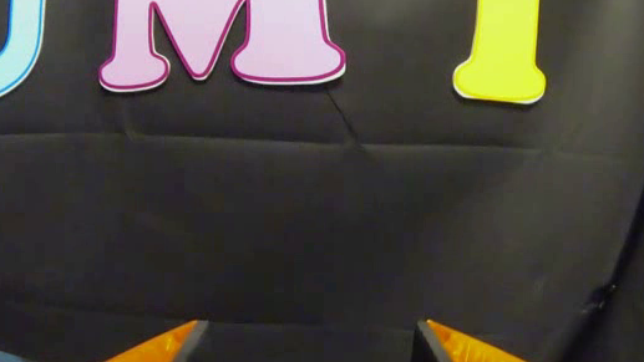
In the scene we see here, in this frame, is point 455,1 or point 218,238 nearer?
point 455,1

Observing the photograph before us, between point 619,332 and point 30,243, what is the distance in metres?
1.084

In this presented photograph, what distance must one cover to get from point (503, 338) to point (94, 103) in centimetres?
83.0

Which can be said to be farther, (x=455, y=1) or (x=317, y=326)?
(x=317, y=326)

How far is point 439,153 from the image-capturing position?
55.1cm

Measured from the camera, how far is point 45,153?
544 millimetres

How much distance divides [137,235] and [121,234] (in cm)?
2.9

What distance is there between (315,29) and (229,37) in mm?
115

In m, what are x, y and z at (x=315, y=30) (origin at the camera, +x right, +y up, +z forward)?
(-0.008, 0.225, 0.500)

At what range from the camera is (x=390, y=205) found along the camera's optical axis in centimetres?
57.3

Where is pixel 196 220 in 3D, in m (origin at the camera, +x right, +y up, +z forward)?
(-0.185, -0.068, 0.580)

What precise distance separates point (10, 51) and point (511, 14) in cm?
77.5

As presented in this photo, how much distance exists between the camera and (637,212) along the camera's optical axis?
58.0cm

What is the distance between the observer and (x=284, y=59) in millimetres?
513

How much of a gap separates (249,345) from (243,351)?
0.022 m

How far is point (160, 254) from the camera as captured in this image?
595mm

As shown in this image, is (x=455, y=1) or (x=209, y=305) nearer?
(x=455, y=1)

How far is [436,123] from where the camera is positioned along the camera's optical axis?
539mm

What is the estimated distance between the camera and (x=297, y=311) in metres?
0.624

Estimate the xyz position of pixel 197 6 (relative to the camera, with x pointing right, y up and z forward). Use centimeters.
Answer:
(-16.8, 27.1, 48.9)

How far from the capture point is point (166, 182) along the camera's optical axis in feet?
1.849
